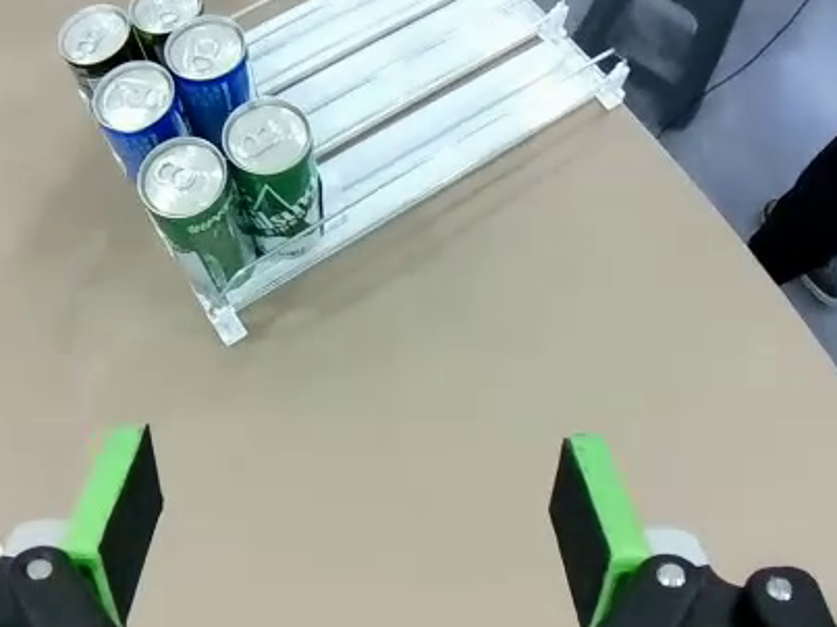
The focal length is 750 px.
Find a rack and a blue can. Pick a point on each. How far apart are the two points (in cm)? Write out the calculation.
Rack: pixel (424, 65), depth ~ 60.5 cm
Blue can: pixel (208, 50), depth ~ 45.2 cm
Offset in the image plane ~ 15.4 cm
Depth offset = 60.5 - 45.2 = 15.3 cm
Distance = sqrt(offset in the image plane**2 + depth offset**2) = sqrt(15.4**2 + 15.3**2) = 21.7 cm
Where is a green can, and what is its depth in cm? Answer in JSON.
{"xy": [268, 138], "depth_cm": 42.6}
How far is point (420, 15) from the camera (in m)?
0.63
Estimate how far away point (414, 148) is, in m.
0.57
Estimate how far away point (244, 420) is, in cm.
50.1
